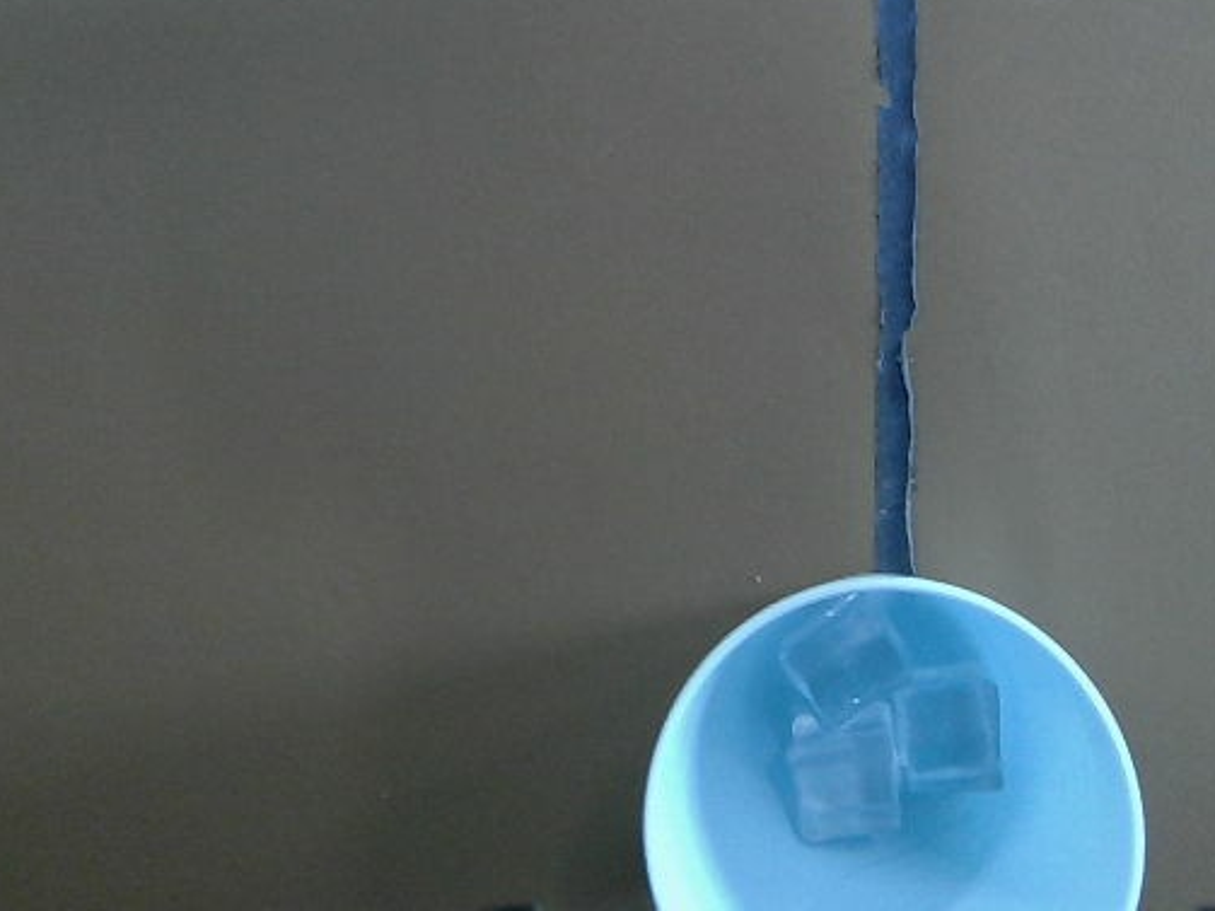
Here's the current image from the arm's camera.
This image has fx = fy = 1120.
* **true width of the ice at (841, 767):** 2.4 centimeters.
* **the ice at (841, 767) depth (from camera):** 24.6 centimeters.
